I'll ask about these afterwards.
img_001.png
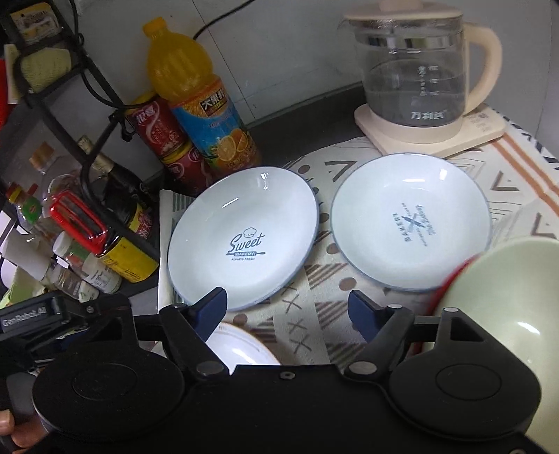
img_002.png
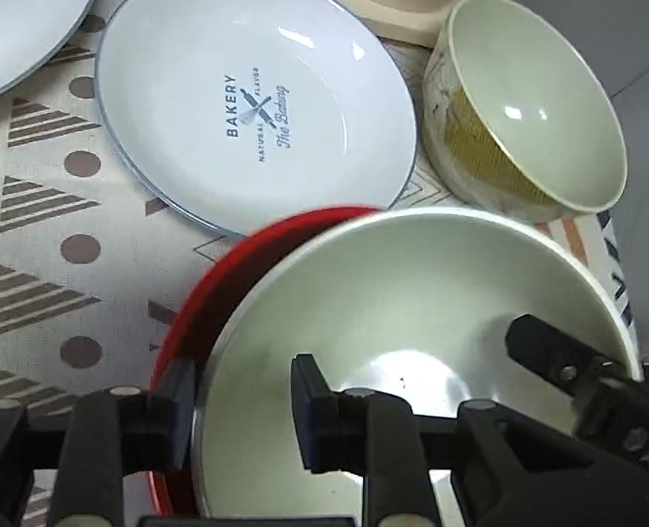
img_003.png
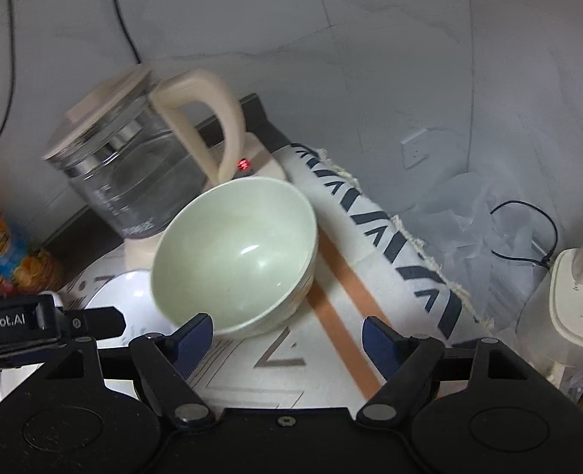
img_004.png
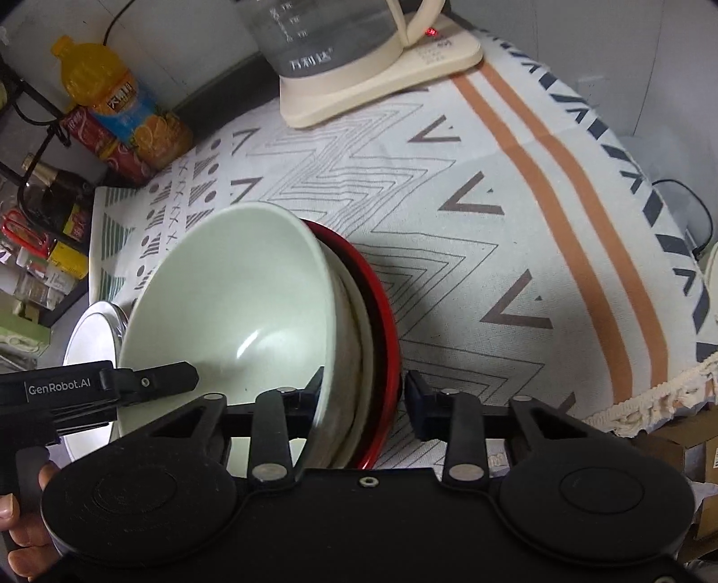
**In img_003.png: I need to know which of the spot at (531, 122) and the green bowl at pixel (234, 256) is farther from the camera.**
the spot at (531, 122)

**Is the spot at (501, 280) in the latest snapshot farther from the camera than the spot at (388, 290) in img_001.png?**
no

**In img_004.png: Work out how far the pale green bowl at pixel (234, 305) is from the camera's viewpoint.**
6.9 inches

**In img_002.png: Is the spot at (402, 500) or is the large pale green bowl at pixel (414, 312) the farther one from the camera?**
the large pale green bowl at pixel (414, 312)

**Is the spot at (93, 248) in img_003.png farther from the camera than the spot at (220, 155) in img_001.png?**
yes

